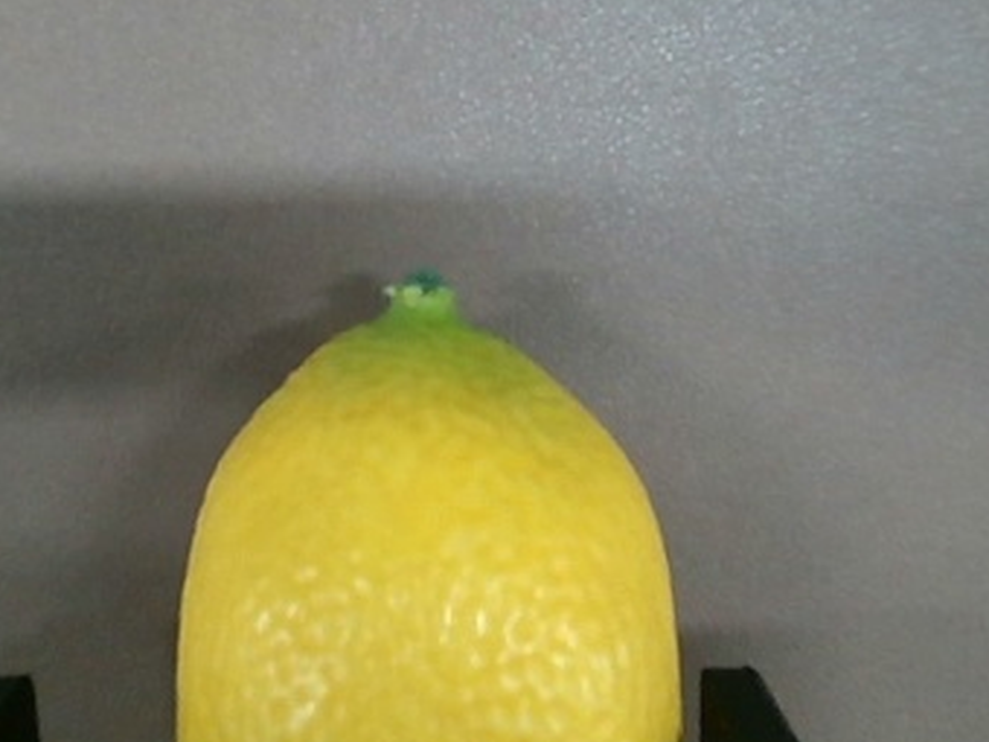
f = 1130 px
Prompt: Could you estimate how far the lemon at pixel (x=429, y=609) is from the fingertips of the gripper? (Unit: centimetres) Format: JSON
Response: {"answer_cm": 5.8}

